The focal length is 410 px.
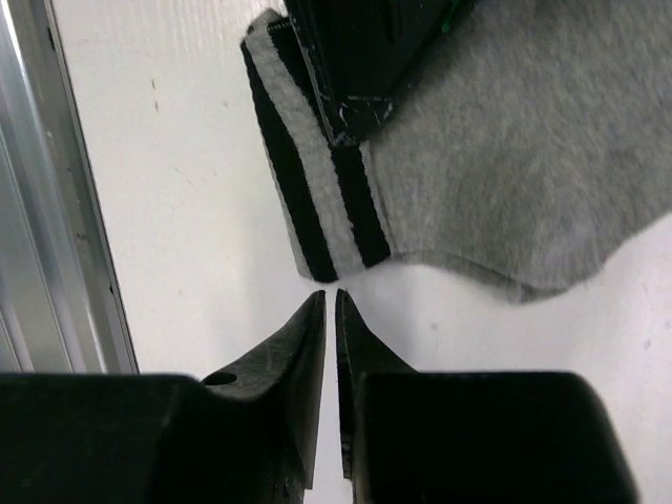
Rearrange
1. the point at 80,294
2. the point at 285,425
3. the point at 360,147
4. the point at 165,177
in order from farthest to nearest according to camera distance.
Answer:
the point at 80,294
the point at 165,177
the point at 360,147
the point at 285,425

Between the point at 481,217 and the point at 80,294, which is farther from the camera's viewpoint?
the point at 80,294

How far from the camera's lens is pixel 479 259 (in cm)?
15.0

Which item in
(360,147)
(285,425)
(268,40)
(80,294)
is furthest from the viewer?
(80,294)

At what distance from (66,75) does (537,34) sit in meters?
0.17

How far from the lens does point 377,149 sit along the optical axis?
0.485 feet

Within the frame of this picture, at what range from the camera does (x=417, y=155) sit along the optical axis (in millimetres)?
148

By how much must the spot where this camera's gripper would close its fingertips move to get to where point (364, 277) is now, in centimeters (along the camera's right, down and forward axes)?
(1.3, -0.7, 1.6)

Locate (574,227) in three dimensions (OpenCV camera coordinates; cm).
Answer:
(8.0, -0.8, 14.2)

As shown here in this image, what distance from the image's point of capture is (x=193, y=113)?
0.15m

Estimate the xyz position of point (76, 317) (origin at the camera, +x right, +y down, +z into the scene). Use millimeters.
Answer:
(-124, 31, 189)

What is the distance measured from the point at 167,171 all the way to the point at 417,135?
0.321 feet

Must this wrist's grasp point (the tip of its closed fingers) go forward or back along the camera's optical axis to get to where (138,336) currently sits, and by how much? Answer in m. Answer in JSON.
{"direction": "forward", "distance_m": 0.040}

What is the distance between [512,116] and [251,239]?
0.351 ft

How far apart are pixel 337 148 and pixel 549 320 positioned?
0.345 ft

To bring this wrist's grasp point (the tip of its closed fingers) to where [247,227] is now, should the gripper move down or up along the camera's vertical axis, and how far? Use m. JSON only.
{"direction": "up", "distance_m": 0.028}

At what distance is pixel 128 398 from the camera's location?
0.03m

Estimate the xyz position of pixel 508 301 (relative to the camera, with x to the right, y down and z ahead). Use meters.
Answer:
(0.064, 0.020, 0.160)

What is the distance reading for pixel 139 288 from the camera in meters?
0.18

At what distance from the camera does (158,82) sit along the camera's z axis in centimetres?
15.2

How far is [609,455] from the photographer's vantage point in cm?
3.0

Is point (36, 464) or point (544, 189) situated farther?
point (544, 189)

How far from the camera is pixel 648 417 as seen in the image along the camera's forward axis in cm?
16.6

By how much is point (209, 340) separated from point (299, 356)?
11.0 cm

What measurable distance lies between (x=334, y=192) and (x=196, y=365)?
11.0 centimetres

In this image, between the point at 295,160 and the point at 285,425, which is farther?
the point at 295,160

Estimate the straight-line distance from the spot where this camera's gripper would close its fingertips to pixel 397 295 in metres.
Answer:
0.03
